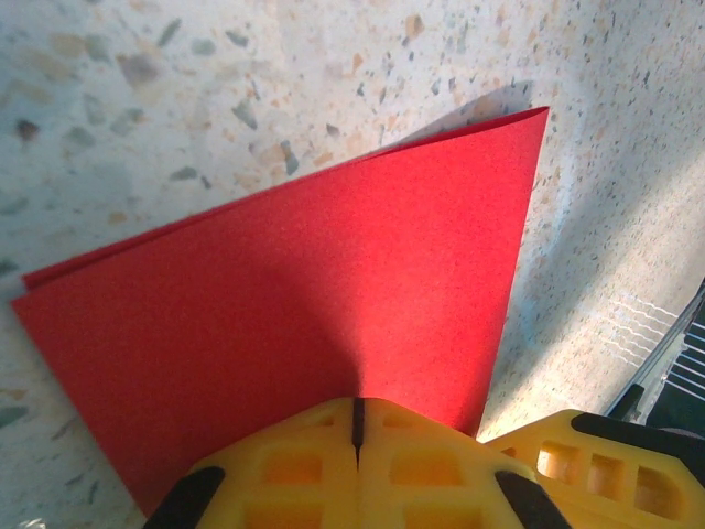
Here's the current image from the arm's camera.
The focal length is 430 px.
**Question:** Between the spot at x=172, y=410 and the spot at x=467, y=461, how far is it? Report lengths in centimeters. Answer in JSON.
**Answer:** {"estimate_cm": 4.4}

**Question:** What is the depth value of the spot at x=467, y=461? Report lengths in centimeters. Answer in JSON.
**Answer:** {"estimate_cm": 6.5}

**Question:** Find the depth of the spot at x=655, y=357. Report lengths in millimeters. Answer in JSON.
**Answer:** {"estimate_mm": 457}

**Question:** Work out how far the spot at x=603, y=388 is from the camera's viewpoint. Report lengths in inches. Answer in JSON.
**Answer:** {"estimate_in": 12.2}

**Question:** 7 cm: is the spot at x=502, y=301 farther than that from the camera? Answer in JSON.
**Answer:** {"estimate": true}

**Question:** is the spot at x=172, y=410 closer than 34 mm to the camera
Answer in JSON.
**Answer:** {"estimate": false}

